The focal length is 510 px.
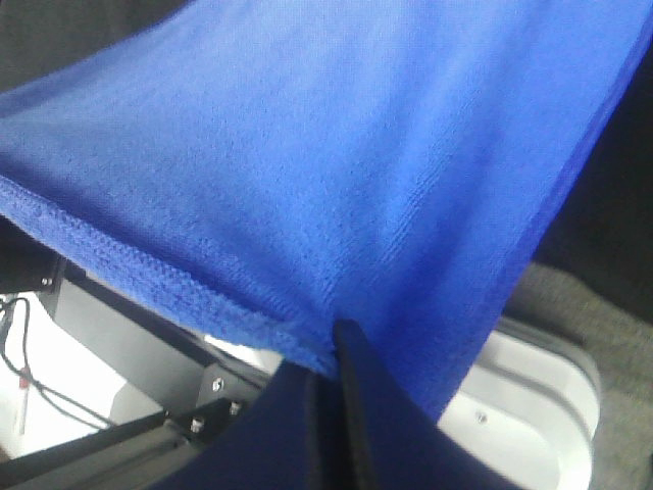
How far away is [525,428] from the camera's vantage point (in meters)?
0.412

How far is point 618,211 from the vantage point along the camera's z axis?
30.3 centimetres

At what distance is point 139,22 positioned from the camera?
1.751ft

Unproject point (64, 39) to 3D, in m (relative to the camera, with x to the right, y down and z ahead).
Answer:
(-0.301, -0.216, 0.593)

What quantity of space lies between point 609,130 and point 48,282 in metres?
0.542

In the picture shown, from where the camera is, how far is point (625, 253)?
12.07 inches

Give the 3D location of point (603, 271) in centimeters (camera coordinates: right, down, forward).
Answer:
(17.2, 2.7, 32.1)

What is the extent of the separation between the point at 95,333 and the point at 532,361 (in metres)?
0.422

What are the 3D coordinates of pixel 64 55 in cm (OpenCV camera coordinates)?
(-30.2, -19.8, 59.4)

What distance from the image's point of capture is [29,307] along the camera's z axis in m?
0.626

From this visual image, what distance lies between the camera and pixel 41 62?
61.5 cm

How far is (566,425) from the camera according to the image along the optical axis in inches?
15.97

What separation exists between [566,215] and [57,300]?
511mm

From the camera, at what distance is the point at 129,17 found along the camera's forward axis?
54.1cm

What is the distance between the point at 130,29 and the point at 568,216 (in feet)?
1.524

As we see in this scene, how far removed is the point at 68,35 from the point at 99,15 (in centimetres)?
5.4

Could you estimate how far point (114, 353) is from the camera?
0.517 m
